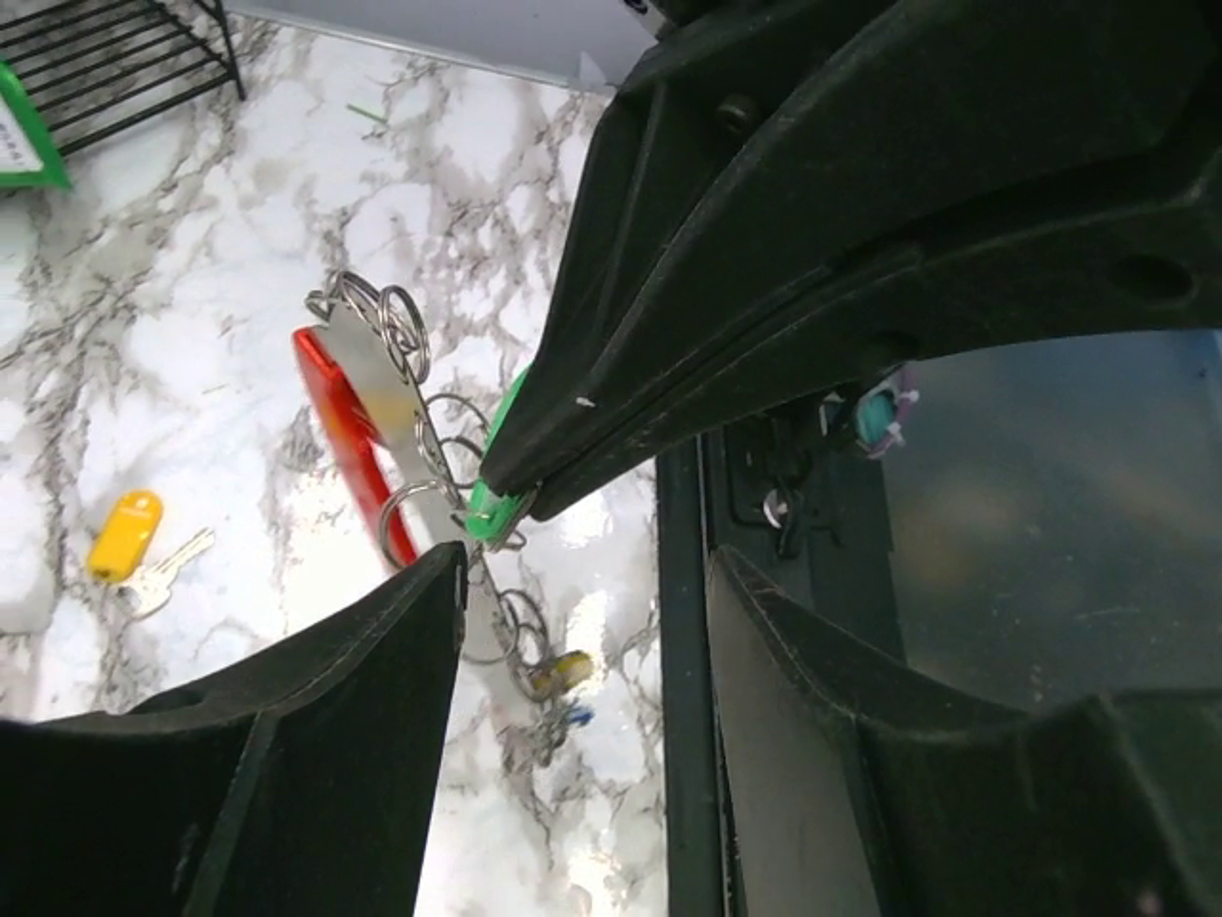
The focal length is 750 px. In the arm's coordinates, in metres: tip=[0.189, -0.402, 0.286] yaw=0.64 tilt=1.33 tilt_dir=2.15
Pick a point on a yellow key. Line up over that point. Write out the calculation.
Yellow key: at (121, 545)
Where the gripper would land: (472, 723)
Offset right in the image: about -0.177 m
Offset up in the image: about 0.075 m
Image right, in the arm's axes = (cos(yaw), sin(yaw)) = (cos(0.64), sin(0.64)) = (0.802, 0.597)
Image up, in the arm's axes = (-sin(yaw), cos(yaw)) = (-0.597, 0.802)
Move = offset right * image right + offset up * image up = -0.177 * (0.802, 0.597) + 0.075 * (-0.597, 0.802) = (-0.187, -0.046) m
New position = tip + move = (0.189, -0.402) + (-0.187, -0.046) = (0.002, -0.448) m
Distance to move = sqrt((-0.187)^2 + (-0.046)^2) = 0.193 m
Lined up already (within 0.02 m)? 0.193 >= 0.02, so no
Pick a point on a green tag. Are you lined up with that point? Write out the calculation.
Green tag: at (31, 161)
Where the gripper would land: (472, 723)
Offset right in the image: about -0.244 m
Offset up in the image: about 0.249 m
Image right, in the arm's axes = (cos(yaw), sin(yaw)) = (cos(0.64), sin(0.64)) = (0.802, 0.597)
Image up, in the arm's axes = (-sin(yaw), cos(yaw)) = (-0.597, 0.802)
Move = offset right * image right + offset up * image up = -0.244 * (0.802, 0.597) + 0.249 * (-0.597, 0.802) = (-0.344, 0.054) m
New position = tip + move = (0.189, -0.402) + (-0.344, 0.054) = (-0.155, -0.348) m
Distance to move = sqrt((-0.344)^2 + 0.054^2) = 0.348 m
Lined up (within 0.02 m)? 0.348 >= 0.02, so no
